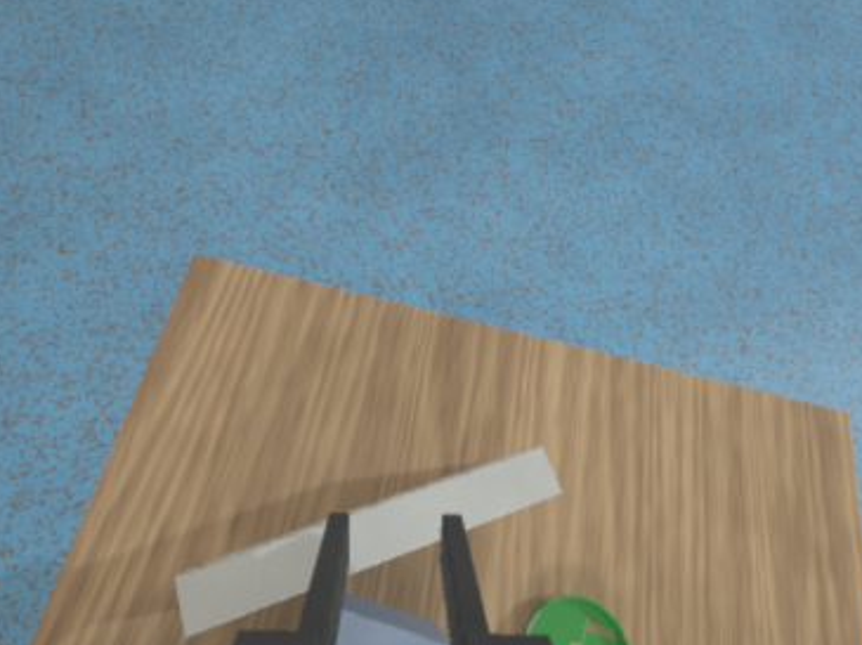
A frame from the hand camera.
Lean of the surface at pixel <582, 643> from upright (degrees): 90 degrees
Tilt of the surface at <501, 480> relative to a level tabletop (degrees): 0 degrees
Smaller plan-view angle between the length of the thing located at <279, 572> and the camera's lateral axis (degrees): 20 degrees
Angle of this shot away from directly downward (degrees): 25 degrees
